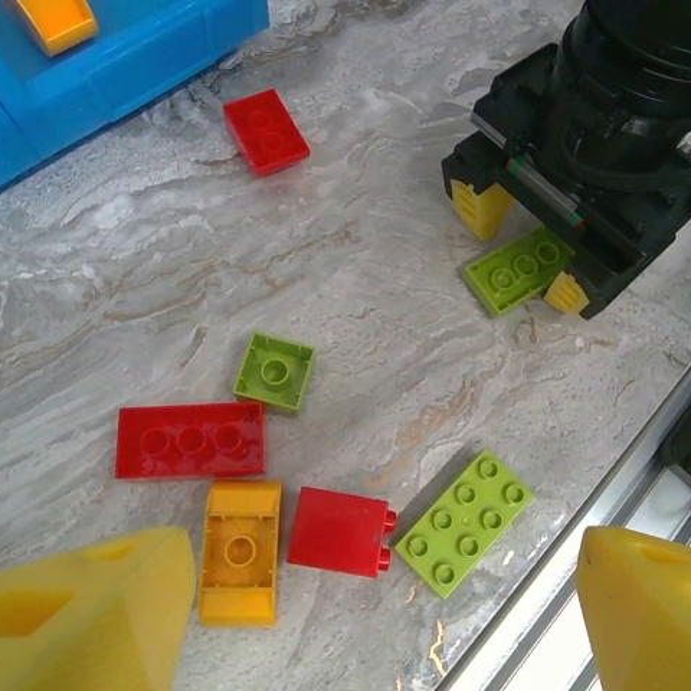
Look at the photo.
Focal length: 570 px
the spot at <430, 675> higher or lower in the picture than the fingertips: Lower.
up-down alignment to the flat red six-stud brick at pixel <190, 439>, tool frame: Down by 76 millimetres.
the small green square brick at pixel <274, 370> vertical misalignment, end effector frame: Down by 57 millimetres.
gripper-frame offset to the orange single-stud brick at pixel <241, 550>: Left by 61 millimetres / down by 112 millimetres / forward by 111 millimetres.
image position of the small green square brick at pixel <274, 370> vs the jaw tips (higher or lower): Higher.
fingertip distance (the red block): 151 millimetres.
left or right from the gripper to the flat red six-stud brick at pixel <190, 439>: Left.
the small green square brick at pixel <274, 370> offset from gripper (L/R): Left by 53 millimetres.
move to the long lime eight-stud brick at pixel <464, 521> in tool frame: Right by 36 millimetres / down by 109 millimetres / forward by 127 millimetres.
